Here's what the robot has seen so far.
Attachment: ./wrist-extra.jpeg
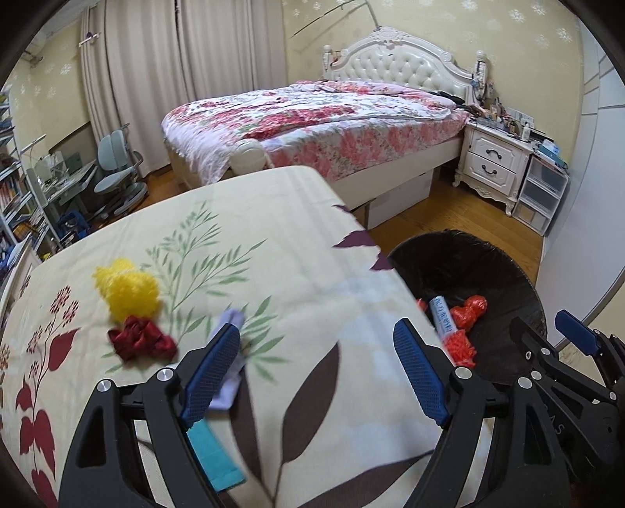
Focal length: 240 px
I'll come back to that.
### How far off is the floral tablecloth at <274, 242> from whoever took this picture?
roughly 249 millimeters

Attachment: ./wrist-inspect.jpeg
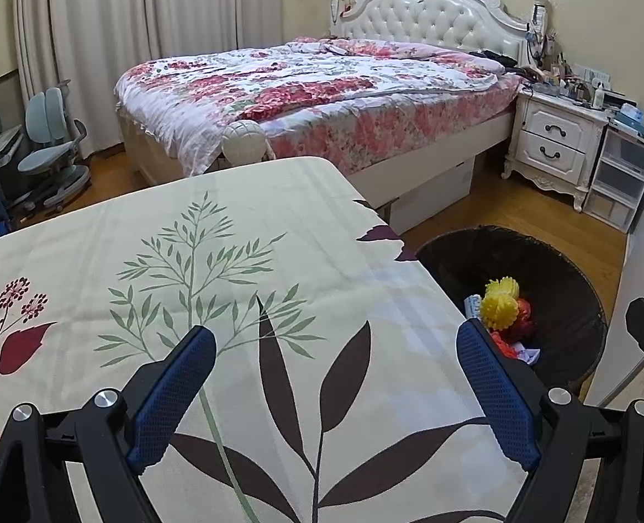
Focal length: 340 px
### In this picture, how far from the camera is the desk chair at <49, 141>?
roughly 1749 millimeters

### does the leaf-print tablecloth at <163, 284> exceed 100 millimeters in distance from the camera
yes

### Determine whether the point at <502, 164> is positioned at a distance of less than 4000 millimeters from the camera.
yes

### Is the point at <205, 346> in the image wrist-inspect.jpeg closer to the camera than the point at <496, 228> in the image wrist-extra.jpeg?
yes

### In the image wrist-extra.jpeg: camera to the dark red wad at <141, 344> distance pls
roughly 145 millimeters

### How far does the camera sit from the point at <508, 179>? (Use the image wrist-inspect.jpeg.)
roughly 1770 millimeters

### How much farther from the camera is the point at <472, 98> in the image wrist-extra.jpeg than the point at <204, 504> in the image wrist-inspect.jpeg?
1143 millimeters

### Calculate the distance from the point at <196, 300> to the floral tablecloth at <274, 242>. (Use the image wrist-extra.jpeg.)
roughly 99 millimeters

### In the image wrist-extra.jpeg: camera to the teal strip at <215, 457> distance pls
roughly 102 millimeters

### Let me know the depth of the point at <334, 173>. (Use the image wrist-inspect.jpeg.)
roughly 459 millimeters

